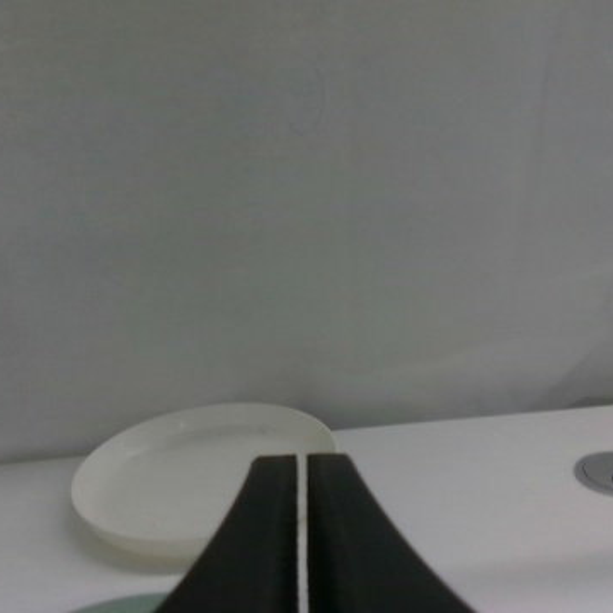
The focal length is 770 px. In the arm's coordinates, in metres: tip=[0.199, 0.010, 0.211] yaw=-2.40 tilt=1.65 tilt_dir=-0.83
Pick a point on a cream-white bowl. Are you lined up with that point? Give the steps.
Cream-white bowl: at (183, 477)
Going straight down, the gripper lands: below the picture
Offset right in the picture ≈ -0.094 m
Offset up in the picture ≈ 0.392 m
Picture right, in the arm's axes = (cos(yaw), sin(yaw)) = (cos(-2.40), sin(-2.40)) = (-0.737, -0.675)
Picture up, in the arm's axes = (-sin(yaw), cos(yaw)) = (0.675, -0.737)
Move = offset right × picture right + offset up × picture up = -0.094 × (-0.737, -0.675) + 0.392 × (0.675, -0.737) = (0.334, -0.225) m
Goal = tip + move = (0.199, 0.010) + (0.334, -0.225) = (0.533, -0.215) m
Length of the move = √(0.334² + (-0.225)²) = 0.403 m
Lined up (within 0.02 m)? 0.403 ≥ 0.02, so no
